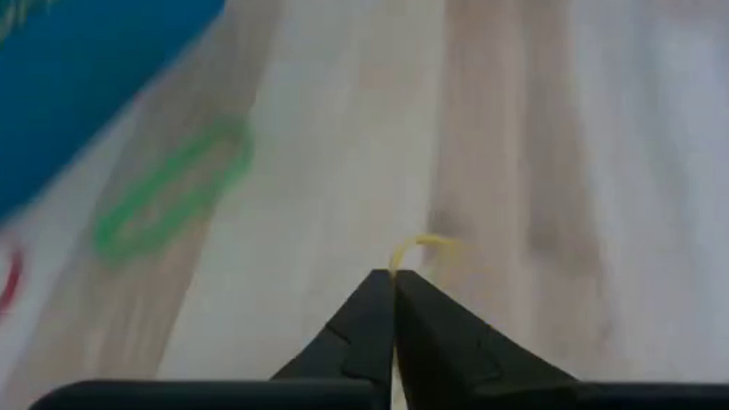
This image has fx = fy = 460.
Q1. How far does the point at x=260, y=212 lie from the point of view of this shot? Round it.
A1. The point at x=260, y=212 sits about 0.19 m away.

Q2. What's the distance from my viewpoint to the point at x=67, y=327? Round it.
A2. Around 0.16 m.

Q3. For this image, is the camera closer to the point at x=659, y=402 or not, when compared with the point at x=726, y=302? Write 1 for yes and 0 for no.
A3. 1

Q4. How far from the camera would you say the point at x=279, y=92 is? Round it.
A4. I'd say 0.22 m.

